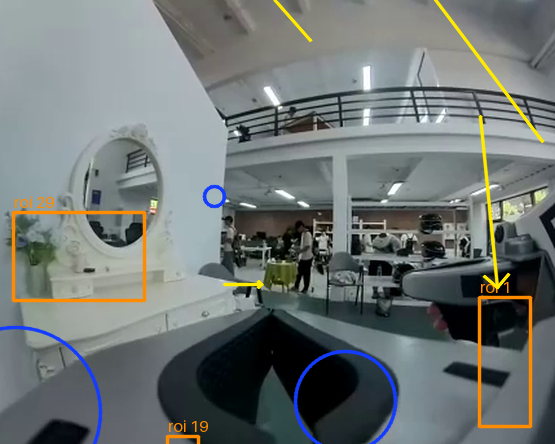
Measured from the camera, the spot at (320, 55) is 3.19 meters away.
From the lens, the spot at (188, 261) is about 1.28 meters away.
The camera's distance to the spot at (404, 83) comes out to 3.75 meters.
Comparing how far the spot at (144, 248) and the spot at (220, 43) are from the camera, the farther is the spot at (220, 43).
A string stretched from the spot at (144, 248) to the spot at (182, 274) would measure 0.27 meters.
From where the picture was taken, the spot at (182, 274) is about 1.07 meters away.
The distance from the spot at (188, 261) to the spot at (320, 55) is 4.38 meters.
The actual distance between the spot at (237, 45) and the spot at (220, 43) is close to 0.44 meters.
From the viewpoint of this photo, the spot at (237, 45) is 3.59 meters away.
